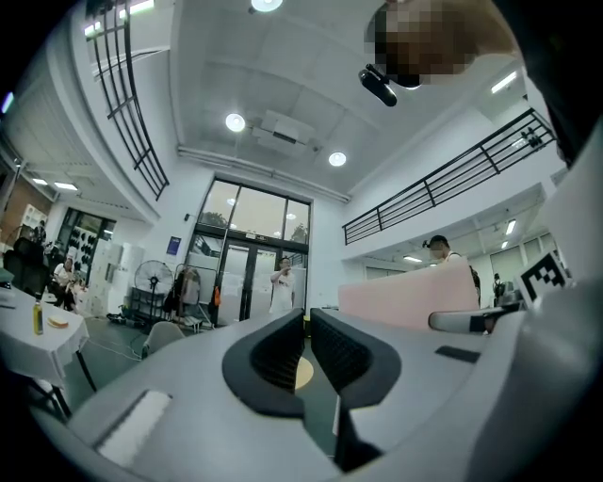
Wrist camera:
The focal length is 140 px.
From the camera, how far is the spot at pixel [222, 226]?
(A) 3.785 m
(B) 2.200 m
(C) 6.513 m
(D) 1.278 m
A

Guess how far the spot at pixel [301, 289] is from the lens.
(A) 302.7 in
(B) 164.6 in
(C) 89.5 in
B

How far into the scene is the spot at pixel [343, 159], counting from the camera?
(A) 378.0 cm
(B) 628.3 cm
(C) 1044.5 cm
A

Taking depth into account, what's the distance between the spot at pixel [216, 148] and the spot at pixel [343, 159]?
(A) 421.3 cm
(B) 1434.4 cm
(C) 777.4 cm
A

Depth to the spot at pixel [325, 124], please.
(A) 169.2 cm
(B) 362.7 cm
B

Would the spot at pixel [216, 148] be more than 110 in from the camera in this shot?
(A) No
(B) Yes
B

